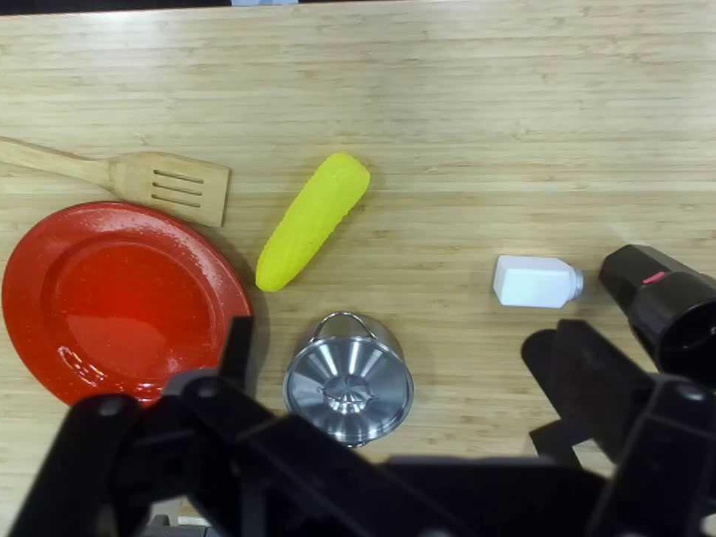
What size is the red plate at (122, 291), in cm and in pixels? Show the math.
True size ≈ 20.6 cm
Edges: (67, 208), (165, 382)
Size in pixels = √((165 - 67)² + (382 - 208)²) = 200 px
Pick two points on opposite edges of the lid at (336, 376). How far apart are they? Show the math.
True size ≈ 11.9 cm
Edges: (298, 353), (404, 418)
Size in pixels = √((404 - 298)² + (418 - 353)²) = 124 px
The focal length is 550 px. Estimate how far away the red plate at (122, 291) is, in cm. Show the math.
Depth = focal length · true size / size in pixels = 550 · 20.6 / 200 = 56.6 cm
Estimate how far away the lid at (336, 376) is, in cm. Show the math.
Depth = focal length · true size / size in pixels = 550 · 11.9 / 124 = 52.8 cm
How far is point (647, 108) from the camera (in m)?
0.444
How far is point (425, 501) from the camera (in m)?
0.076
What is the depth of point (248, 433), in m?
0.094
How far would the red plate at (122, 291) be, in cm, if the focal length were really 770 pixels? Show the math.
Depth = focal length · true size / size in pixels = 770 · 20.6 / 200 = 79.3 cm
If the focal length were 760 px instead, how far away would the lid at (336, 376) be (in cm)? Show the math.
Depth = focal length · true size / size in pixels = 760 · 11.9 / 124 = 72.9 cm
